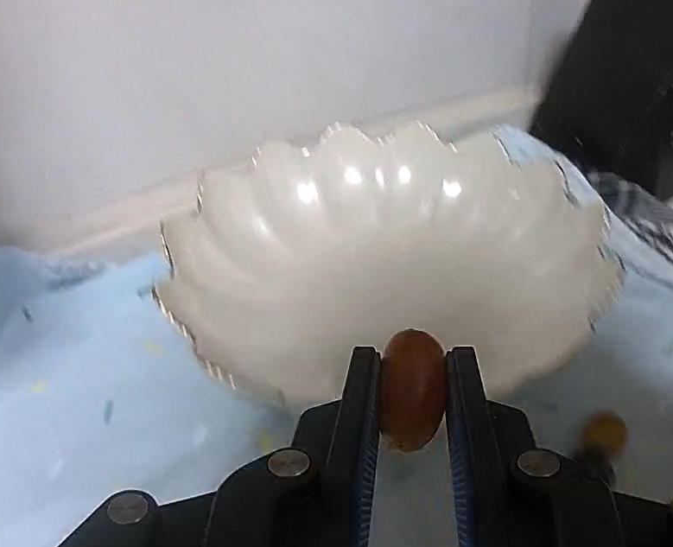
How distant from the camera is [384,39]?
1.355 feet

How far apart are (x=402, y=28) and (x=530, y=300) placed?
0.253m

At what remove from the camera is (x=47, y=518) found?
0.789 feet

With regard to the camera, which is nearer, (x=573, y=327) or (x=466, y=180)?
(x=573, y=327)

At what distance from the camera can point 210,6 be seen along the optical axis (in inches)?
13.08

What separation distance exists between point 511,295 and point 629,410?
0.364ft

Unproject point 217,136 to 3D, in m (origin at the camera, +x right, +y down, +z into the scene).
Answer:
(-0.094, -0.103, 0.395)

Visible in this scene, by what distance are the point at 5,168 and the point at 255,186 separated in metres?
0.191

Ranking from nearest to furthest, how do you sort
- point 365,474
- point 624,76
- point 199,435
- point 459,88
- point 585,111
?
point 365,474 → point 199,435 → point 624,76 → point 585,111 → point 459,88

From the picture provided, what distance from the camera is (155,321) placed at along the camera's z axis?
0.355 meters

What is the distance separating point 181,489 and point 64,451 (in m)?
0.084

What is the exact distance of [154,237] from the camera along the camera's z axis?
1.297 ft

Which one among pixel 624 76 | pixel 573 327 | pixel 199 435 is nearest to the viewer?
pixel 573 327

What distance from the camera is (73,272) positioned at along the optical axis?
367 millimetres

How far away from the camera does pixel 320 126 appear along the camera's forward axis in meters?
0.434

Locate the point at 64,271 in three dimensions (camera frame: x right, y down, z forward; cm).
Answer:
(-20.5, 0.3, 36.2)

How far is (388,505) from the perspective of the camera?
0.244m

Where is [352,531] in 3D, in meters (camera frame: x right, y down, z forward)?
(0.001, 0.039, 0.073)

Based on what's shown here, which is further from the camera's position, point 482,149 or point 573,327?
point 482,149

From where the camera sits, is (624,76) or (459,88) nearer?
(624,76)

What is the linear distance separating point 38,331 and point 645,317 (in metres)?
0.427

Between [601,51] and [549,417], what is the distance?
32.0 cm

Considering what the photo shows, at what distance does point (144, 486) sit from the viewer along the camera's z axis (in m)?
0.258
